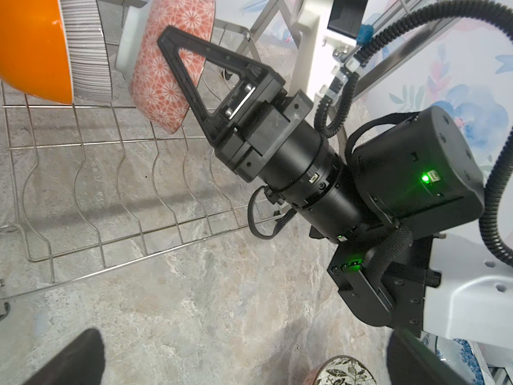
1. Considering the location of the coral bowl @ (153, 86), what displacement along the camera's left/right, up/down and forward/back would the orange bowl @ (12, 18) need to reach it? Roughly is fine.
right 78 mm, down 31 mm and forward 35 mm
2. in the photo, which way should the gripper shift sideways to get out of the way of the striped bowl @ (82, 23)?
right
3. In the image, should the coral bowl @ (153, 86) move up or down to reach the striped bowl @ (82, 23)?
up
